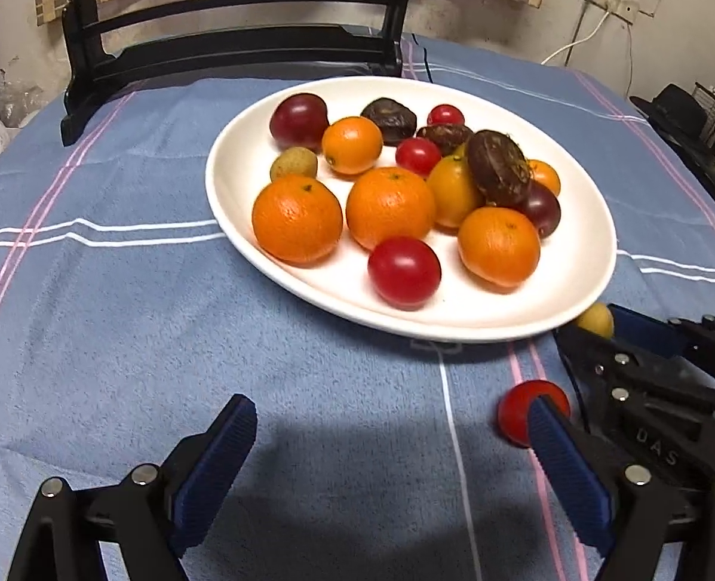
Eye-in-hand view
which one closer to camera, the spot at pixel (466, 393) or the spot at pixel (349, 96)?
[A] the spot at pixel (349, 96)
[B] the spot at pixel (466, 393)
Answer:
B
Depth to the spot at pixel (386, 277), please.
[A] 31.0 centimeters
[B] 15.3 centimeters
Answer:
B
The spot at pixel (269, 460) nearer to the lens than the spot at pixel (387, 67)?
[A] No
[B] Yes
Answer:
B
